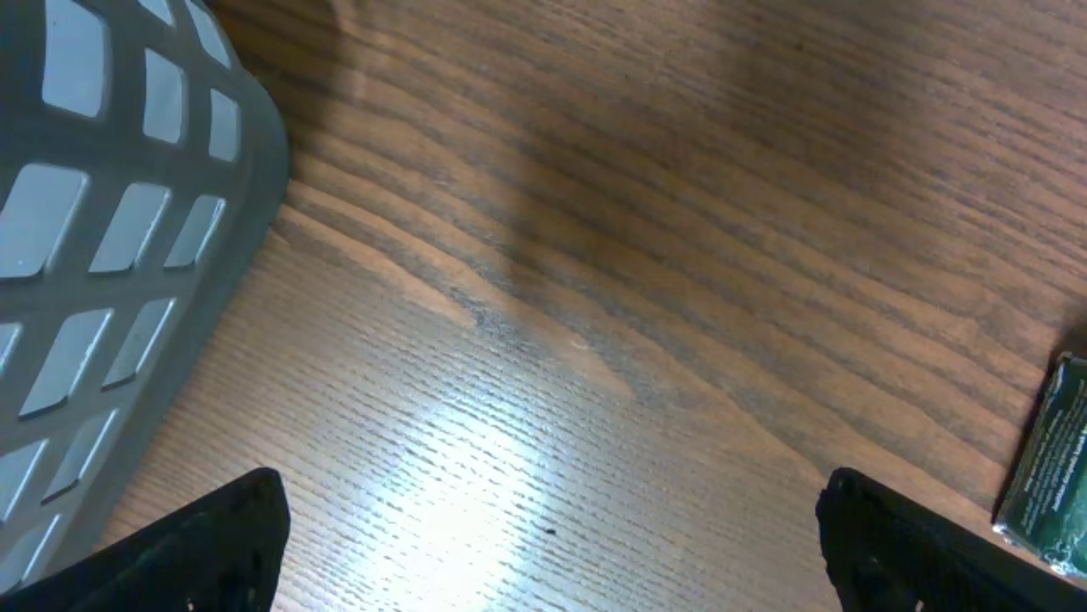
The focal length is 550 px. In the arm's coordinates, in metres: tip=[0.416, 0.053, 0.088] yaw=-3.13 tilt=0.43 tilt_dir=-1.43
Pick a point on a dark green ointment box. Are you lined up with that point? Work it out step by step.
Dark green ointment box: pixel (1040, 524)
Going straight down, the gripper lands at: (563, 395)
Error right in the picture: about 0.150 m
Error up in the picture: about -0.035 m
Picture right, in the arm's axes = (cos(yaw), sin(yaw)) = (cos(-3.13), sin(-3.13)) = (-1.000, -0.012)
Picture up, in the arm's axes = (-sin(yaw), cos(yaw)) = (0.012, -1.000)
Move = error right * picture right + error up * picture up = 0.150 * (-1.000, -0.012) + (-0.035) * (0.012, -1.000) = (-0.150, 0.033) m
New position = tip + move = (0.416, 0.053) + (-0.150, 0.033) = (0.266, 0.086) m
Length of the move = sqrt((-0.150)^2 + 0.033^2) = 0.154 m
Lined up (within 0.02 m)? 0.154 >= 0.02, so no
